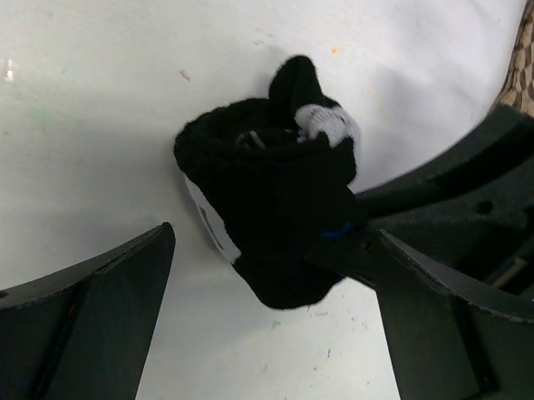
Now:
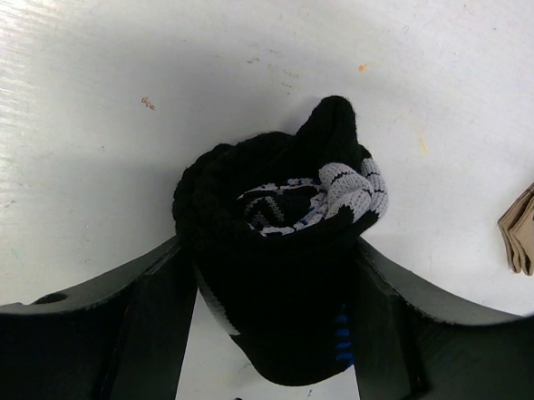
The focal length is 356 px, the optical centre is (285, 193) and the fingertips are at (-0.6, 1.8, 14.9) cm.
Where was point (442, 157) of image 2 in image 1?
[400, 124]
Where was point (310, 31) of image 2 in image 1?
[295, 21]
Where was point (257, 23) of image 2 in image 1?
[259, 13]
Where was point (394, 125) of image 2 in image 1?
[363, 98]
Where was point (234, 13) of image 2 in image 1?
[242, 4]
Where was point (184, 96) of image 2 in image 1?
[210, 70]
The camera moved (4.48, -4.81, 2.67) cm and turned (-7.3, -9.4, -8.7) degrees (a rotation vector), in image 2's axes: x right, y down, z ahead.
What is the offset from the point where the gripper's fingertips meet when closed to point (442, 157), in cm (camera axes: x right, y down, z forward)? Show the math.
Match in image 1: (400, 124)
Lens distortion: small
Without the rotation = (400, 124) rotated by (7.3, 9.4, 8.7) degrees = (488, 94)
Shift in y = 94 − 157 = -63 px
Pixels from centre = 94 − 193 = -99 px
Depth = (focal length × move down − pixels from centre × move ahead) ÷ shift = (356 × (-4.81) − (-99) × 2.67) ÷ (-63) = (-1712.36 − (-264.33)) ÷ (-63) = -1448.03 ÷ (-63) = 23.0 cm
Right of the camera ≈ 10.3 cm
Down from the camera ≈ -2.4 cm
Offset = (right, down, depth) − fingertips = (10.3, -2.4, 23.0) − (-0.6, 1.8, 14.9) = (10.9, -4.2, 8.1) cm
Is that point where the fingertips would close? no
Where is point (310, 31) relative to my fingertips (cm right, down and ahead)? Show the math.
Match in image 1: (295, 21)
Lens distortion: small
Without the rotation = (295, 21) rotated by (7.3, 9.4, 8.7) degrees = (390, -36)
Shift in x = 390 − 310 = 80 px
Pixels from centre = 390 − 285 = 105 px
Depth = (focal length × move right − pixels from centre × move ahead) ÷ shift = (356 × 4.48 − 105 × 2.67) ÷ 80 = (1594.88 − 280.35) ÷ 80 = 1314.53 ÷ 80 = 16.4 cm
Right of the camera = (x − centre x) × depth ÷ focal length = (310 − 285) × 16.4 ÷ 356 = 1.2 cm
Down from the camera = (y − centre y) × depth ÷ focal length = (31 − 193) × 16.4 ÷ 356 = -7.5 cm
Offset = (right, down, depth) − fingertips = (1.2, -7.5, 16.4) − (-0.6, 1.8, 14.9) = (1.8, -9.3, 1.5) cm
Is that point where the fingertips would close? no
